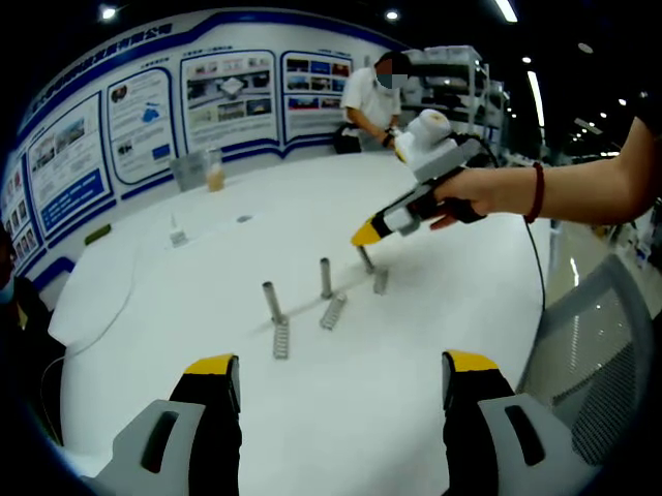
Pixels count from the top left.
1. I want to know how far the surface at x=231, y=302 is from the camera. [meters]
0.278 meters
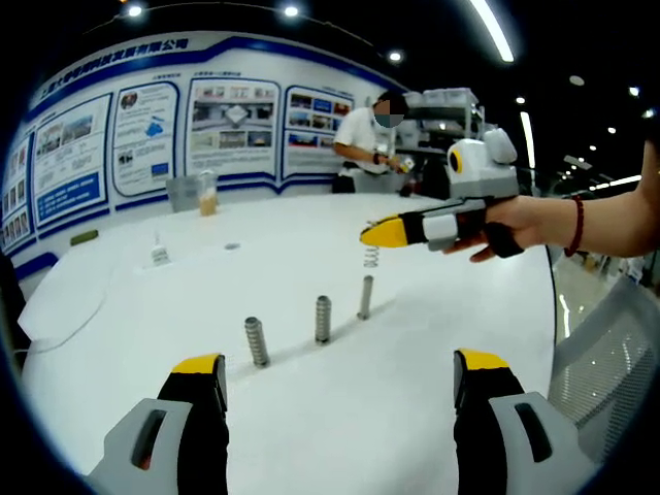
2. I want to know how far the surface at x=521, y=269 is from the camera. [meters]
0.424 meters
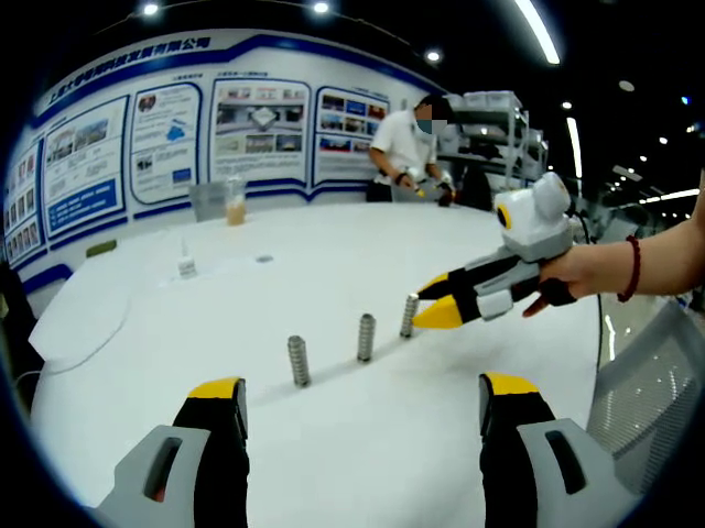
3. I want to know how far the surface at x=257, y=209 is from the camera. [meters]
2.038 meters
